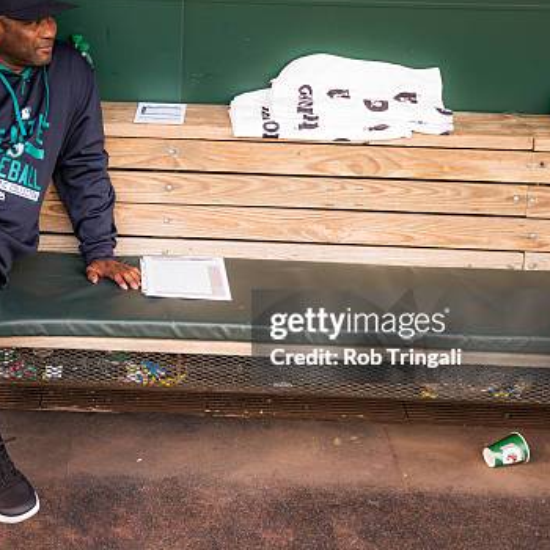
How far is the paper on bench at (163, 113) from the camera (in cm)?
438.3
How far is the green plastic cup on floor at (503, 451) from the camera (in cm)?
404.7
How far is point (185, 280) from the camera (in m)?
4.090
